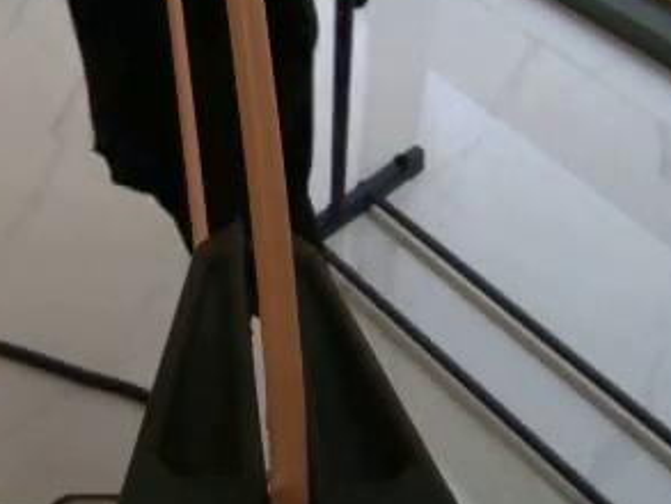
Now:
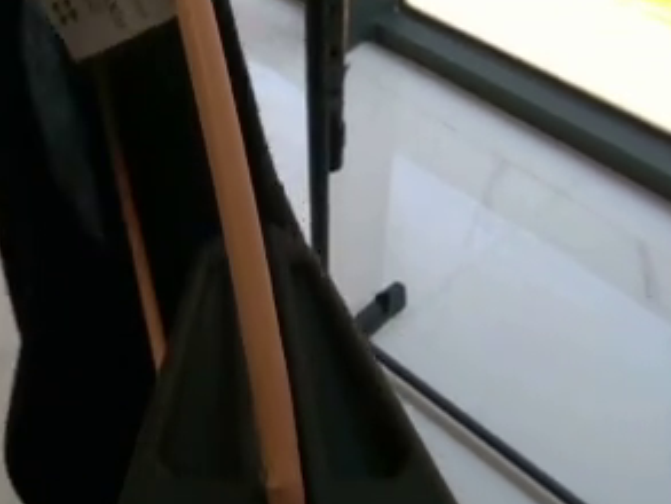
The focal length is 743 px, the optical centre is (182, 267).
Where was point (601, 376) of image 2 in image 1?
[604, 241]
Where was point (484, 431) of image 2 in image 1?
[485, 283]
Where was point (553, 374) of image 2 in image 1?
[558, 237]
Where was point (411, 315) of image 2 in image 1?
[428, 177]
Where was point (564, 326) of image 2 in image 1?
[575, 195]
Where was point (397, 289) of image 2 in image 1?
[416, 153]
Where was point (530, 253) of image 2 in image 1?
[551, 127]
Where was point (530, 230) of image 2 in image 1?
[554, 106]
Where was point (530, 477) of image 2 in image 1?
[523, 325]
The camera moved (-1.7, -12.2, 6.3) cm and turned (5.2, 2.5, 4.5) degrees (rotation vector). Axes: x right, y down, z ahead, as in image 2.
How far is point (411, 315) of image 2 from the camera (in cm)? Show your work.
Same point in image 1: (428, 177)
Lens distortion: small
With the camera's turn undone = (428, 177) rotated by (-5.2, -2.5, -4.5) degrees = (386, 228)
Shift in y = 228 - 315 = -87 px
Pixels from centre = 228 - 267 = -39 px
Depth = (focal length × move down - pixels from centre × move ahead) / shift = (743 × (-12.2) - (-39) × 6.3) / (-87) = (-9064.6 - (-245.7)) / (-87) = -8818.9 / (-87) = 101.4 cm
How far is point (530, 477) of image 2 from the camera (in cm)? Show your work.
Same point in image 1: (523, 325)
Lens distortion: small
With the camera's turn undone = (523, 325) rotated by (-5.2, -2.5, -4.5) degrees = (494, 366)
Shift in y = 366 - 477 = -111 px
Pixels from centre = 366 - 267 = 99 px
Depth = (focal length × move down - pixels from centre × move ahead) / shift = (743 × (-12.2) - 99 × 6.3) / (-111) = (-9064.6 - 623.7) / (-111) = -9688.3 / (-111) = 87.3 cm
